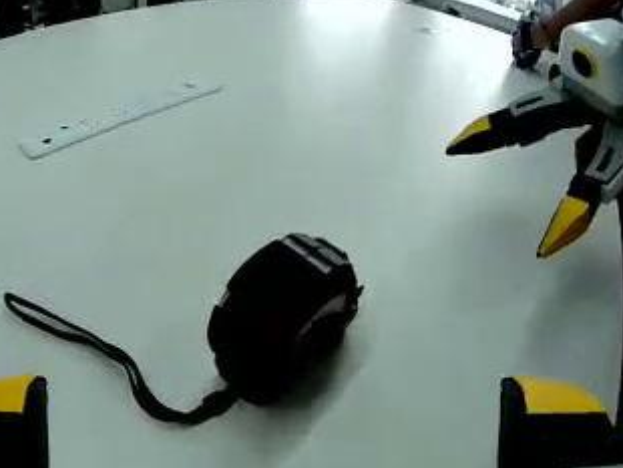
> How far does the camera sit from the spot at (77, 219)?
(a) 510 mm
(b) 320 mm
b
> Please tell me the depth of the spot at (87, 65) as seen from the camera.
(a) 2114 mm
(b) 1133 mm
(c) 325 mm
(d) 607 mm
d
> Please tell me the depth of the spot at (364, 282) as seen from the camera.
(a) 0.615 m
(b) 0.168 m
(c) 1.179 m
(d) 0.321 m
d
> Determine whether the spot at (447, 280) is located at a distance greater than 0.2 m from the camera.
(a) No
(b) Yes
b
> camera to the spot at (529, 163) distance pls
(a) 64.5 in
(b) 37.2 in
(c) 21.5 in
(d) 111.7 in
c
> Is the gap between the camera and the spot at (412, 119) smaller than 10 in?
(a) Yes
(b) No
b
